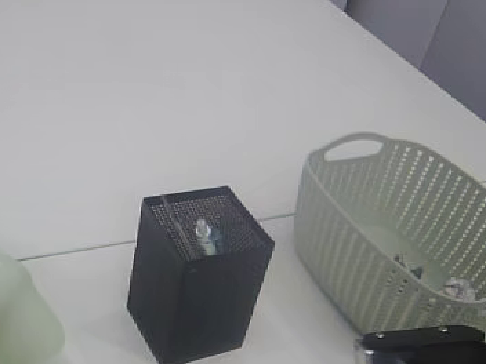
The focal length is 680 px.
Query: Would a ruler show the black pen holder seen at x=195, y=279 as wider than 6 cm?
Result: yes
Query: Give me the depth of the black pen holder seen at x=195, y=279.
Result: 44.8 cm
